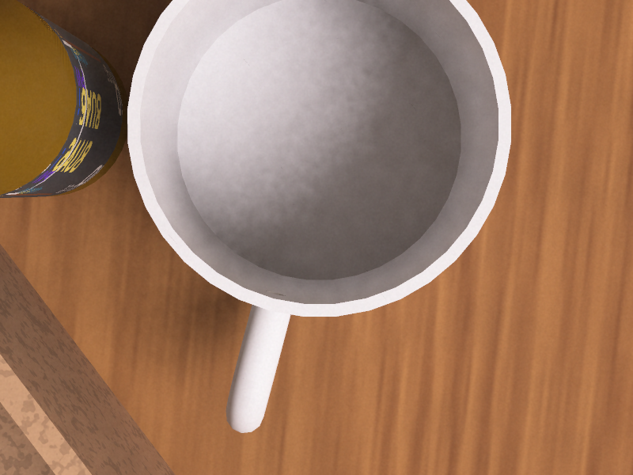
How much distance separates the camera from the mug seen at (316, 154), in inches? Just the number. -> 15.4
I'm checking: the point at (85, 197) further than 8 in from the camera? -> yes
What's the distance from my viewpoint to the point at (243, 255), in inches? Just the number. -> 15.5
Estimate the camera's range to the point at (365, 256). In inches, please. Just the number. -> 15.5
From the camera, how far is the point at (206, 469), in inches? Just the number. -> 15.7
